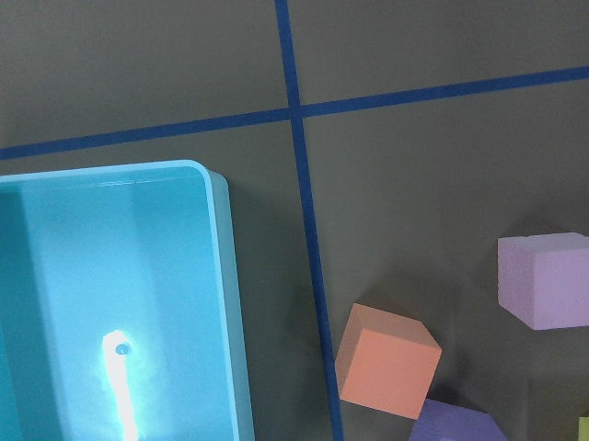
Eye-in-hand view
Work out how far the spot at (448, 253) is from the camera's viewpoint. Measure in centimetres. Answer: Approx. 37.2cm
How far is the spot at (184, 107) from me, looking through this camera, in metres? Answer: Approx. 0.364m
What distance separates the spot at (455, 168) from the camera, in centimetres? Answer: Approx. 36.2cm
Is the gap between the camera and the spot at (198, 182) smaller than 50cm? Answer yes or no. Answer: Yes
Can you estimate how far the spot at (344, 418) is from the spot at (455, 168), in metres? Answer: Approx. 0.248m
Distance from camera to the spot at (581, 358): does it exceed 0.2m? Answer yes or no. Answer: Yes
